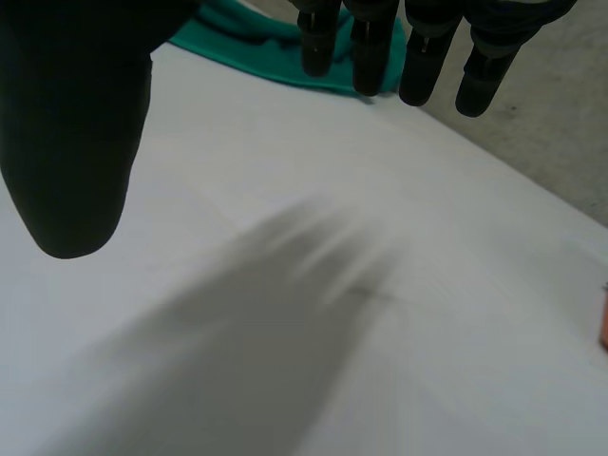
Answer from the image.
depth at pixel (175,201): 9 inches
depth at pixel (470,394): 8 inches
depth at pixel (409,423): 7 inches
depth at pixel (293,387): 7 inches
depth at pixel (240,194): 11 inches
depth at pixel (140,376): 6 inches
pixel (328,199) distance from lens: 12 inches
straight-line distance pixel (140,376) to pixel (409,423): 5 inches
